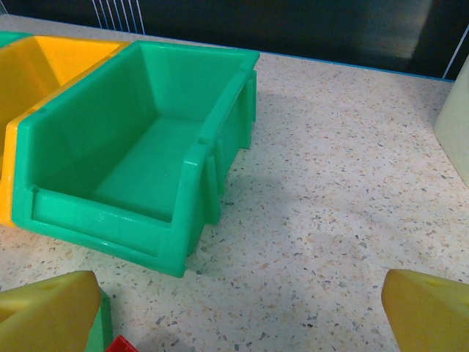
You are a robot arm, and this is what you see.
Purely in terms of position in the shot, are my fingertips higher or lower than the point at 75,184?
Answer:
Lower
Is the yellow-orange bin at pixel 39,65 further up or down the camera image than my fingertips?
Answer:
Up
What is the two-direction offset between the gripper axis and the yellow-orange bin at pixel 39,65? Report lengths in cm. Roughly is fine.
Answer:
Left by 20 centimetres / up by 5 centimetres
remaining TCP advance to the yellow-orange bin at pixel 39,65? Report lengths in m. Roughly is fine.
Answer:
Approximately 0.24 metres
